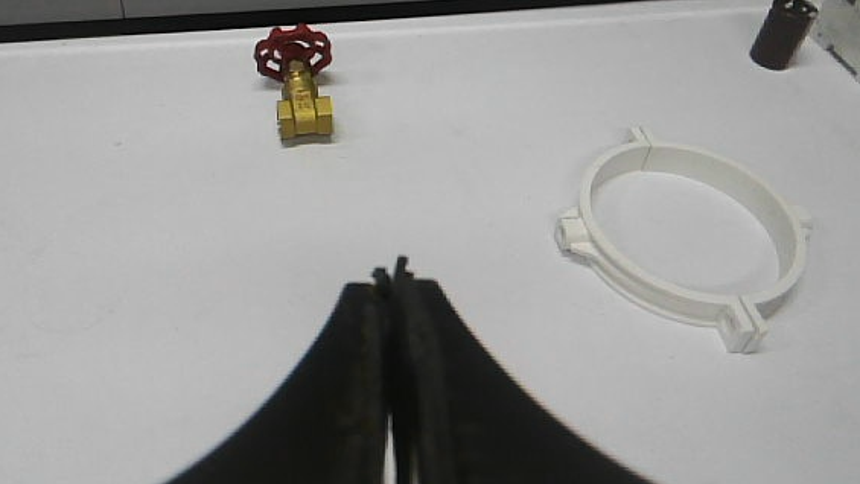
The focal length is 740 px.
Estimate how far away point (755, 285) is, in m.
0.410
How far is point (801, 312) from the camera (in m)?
0.398
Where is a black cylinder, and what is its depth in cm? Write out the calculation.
Pixel: (789, 19)
Opposite edges: (764, 23), (801, 41)
Apparent size = √((801 − 764)² + (41 − 23)²) = 41 px
Real size ≈ 2.9 cm
Distance = focal length × real size / apparent size = 740 × 2.9 / 41 = 52.3 cm
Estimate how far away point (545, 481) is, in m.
0.066
